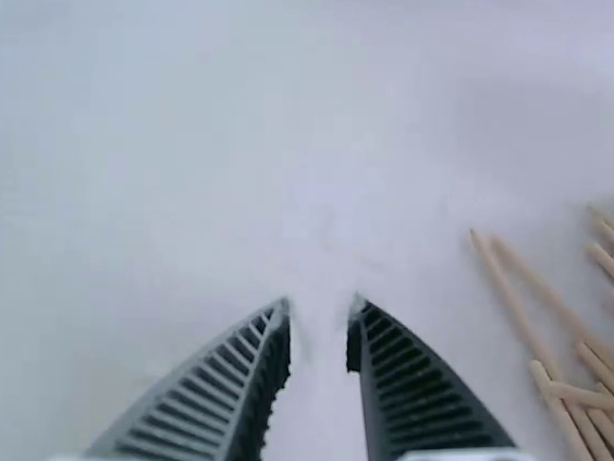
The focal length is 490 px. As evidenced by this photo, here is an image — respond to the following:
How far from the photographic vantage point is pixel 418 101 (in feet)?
0.878

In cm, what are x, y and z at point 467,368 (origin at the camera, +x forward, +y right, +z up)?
(19.8, 6.3, -5.4)

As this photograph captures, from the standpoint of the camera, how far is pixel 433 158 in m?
0.248

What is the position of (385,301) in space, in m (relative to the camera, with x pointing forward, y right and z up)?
(0.213, 0.034, -0.030)

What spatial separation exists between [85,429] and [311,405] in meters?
0.089

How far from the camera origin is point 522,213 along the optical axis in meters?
0.229

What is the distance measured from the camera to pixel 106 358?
0.211m

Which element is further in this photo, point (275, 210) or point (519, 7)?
point (519, 7)

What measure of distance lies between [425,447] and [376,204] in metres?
0.159

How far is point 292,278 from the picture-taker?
22.2 cm

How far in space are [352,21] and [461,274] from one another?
0.579ft

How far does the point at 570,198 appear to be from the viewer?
0.231 meters

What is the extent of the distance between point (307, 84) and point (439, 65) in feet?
0.248

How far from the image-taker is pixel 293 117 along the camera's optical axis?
26.8 cm

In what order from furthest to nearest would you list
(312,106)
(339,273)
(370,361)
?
(312,106) → (339,273) → (370,361)

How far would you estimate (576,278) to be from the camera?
0.695 ft

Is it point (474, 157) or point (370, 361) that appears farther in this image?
point (474, 157)

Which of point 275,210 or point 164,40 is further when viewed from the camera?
point 164,40

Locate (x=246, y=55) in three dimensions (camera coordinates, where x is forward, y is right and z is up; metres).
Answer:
(0.295, -0.036, 0.106)

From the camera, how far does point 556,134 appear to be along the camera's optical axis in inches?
9.83

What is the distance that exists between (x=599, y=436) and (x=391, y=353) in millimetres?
118

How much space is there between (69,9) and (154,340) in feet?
0.809

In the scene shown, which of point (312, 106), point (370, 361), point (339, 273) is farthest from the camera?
point (312, 106)
